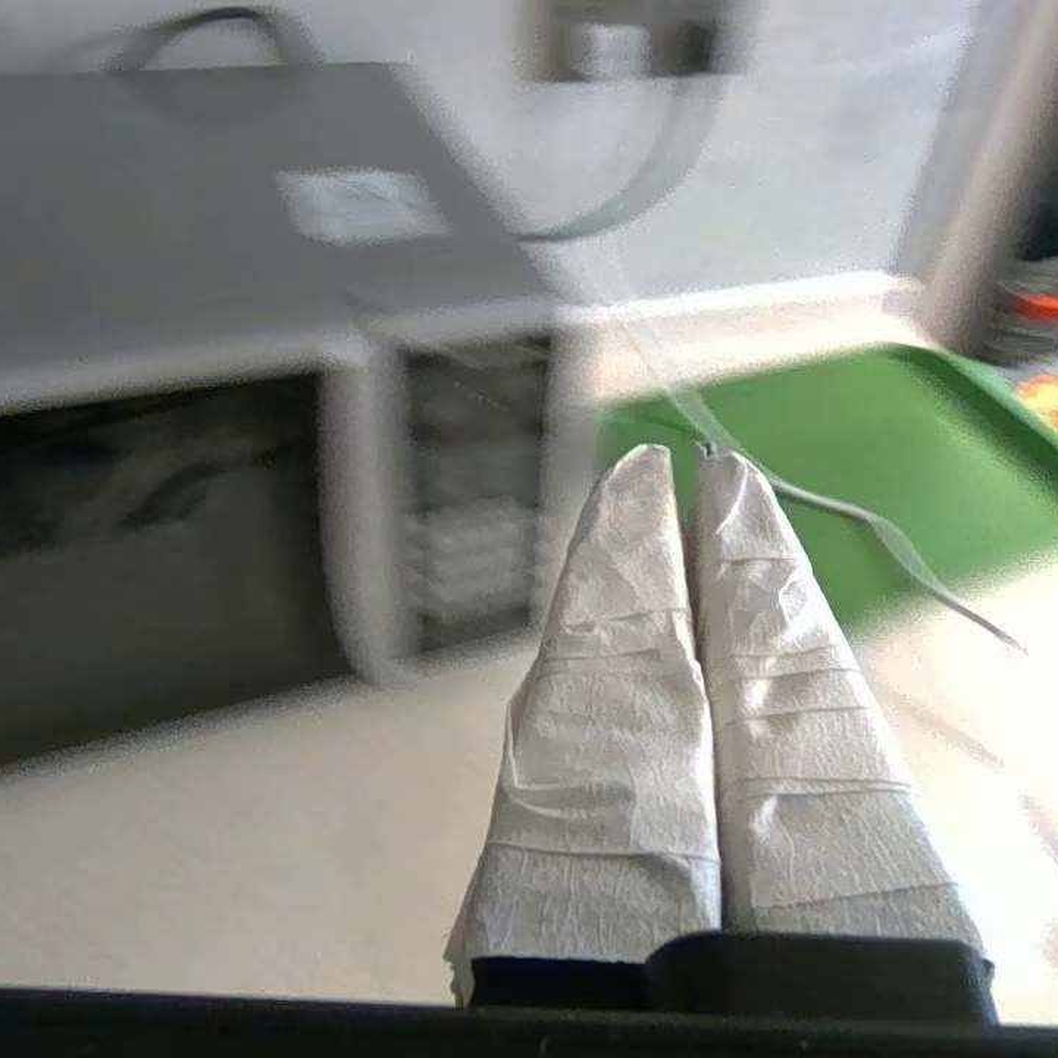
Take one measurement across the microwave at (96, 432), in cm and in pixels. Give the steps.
Actual size ≈ 36.0 cm
Endpoints: (85, 75), (107, 733)
Apparent size = √((107 - 85)² + (733 - 75)²) = 658 px
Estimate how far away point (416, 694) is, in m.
0.606
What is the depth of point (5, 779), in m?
0.536
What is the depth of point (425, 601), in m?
0.529
